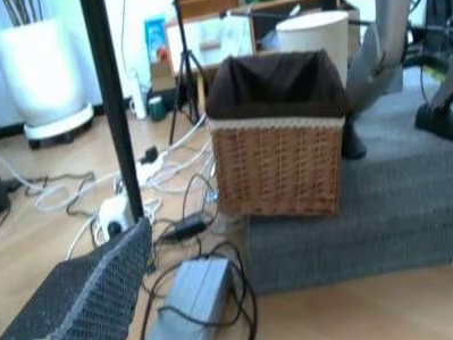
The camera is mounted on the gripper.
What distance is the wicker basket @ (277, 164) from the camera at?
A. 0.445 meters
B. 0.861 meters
B
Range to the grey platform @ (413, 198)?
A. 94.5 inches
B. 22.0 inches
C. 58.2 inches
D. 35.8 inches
D
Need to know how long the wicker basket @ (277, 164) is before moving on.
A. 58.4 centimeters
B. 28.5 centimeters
B
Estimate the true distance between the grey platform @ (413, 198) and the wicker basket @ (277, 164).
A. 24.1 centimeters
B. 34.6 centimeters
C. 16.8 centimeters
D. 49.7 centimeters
B
